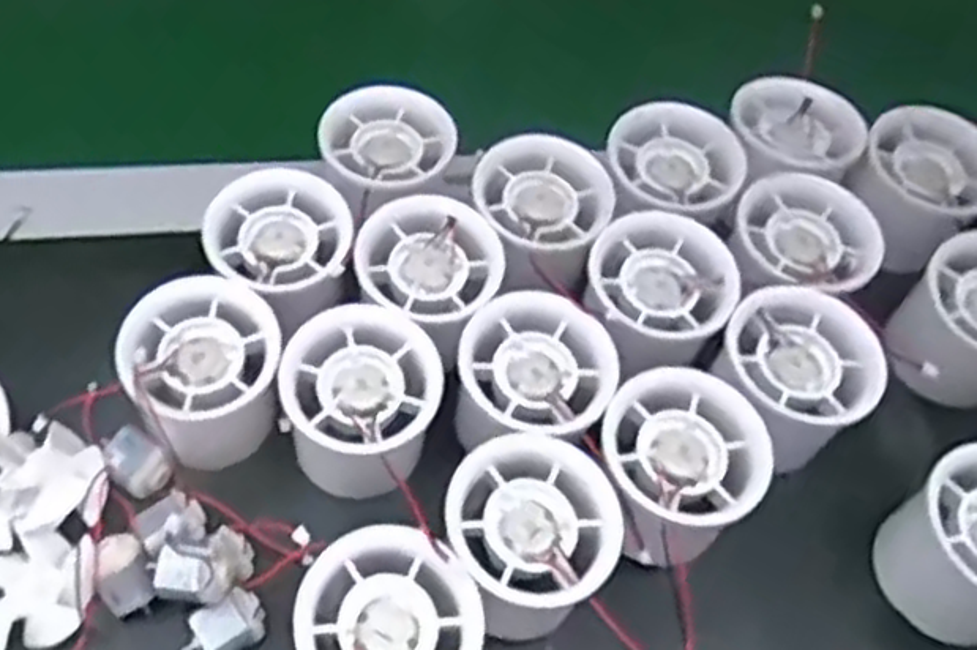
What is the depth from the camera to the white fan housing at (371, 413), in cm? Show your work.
Edge pixels: (361, 303), (361, 499)
Real size parallel to the image plane ≈ 7.3 cm
Size in pixels = 499 - 303 = 196 px
Focal length ≈ 1040 px
Distance = focal length * real size / size in pixels = 1040 * 7.3 / 196 = 38.7 cm
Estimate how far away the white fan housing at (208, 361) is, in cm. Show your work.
Edge pixels: (199, 275), (199, 471)
Real size parallel to the image plane ≈ 7.3 cm
Size in pixels = 471 - 275 = 196 px
Distance = focal length * real size / size in pixels = 1040 * 7.3 / 196 = 38.7 cm
